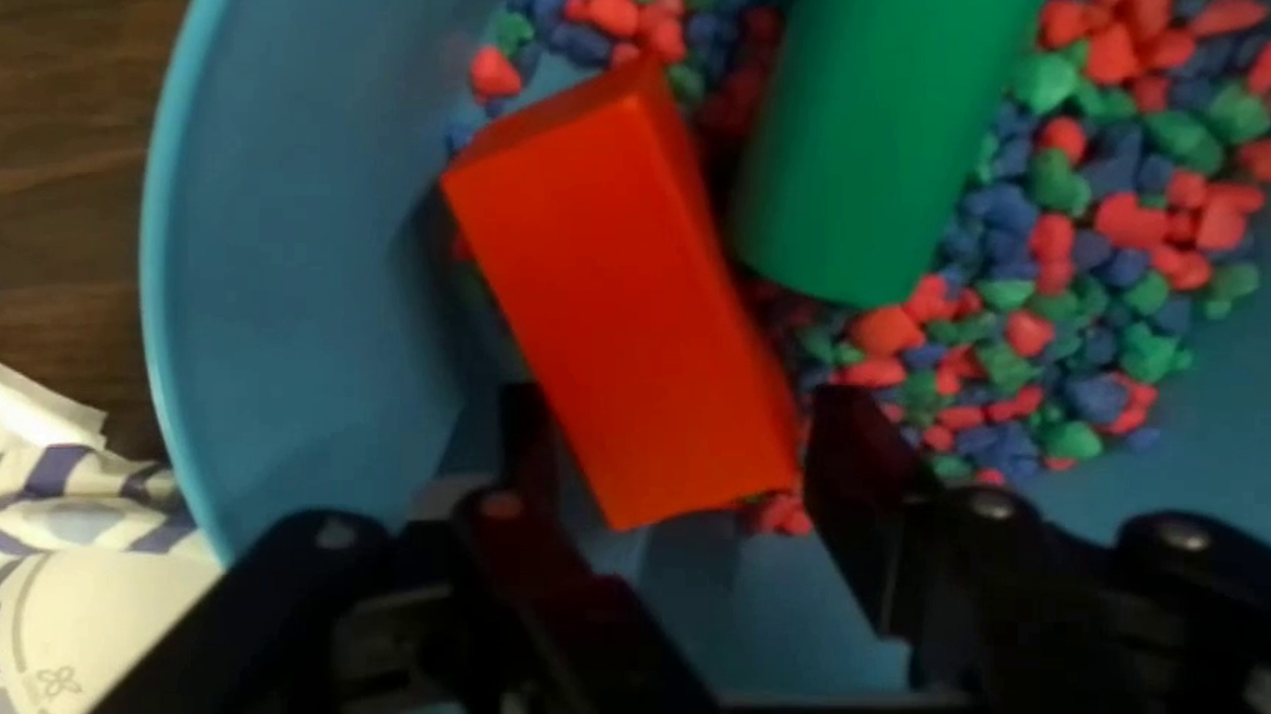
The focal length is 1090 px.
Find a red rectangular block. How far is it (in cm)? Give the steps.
Location: (621, 298)
Endpoints: (519, 349), (730, 267)
Apparent size = √((730 - 519)² + (349 - 267)²) = 226 px
True size ≈ 3.0 cm
Depth = focal length · true size / apparent size = 1090 · 3.0 / 226 = 14.5 cm
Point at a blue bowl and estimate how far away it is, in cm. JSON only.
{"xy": [234, 239], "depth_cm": 12.7}
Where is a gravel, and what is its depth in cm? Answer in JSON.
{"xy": [1138, 193], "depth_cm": 16.1}
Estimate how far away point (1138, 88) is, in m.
0.156
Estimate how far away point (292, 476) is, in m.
0.144
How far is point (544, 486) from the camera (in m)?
0.132
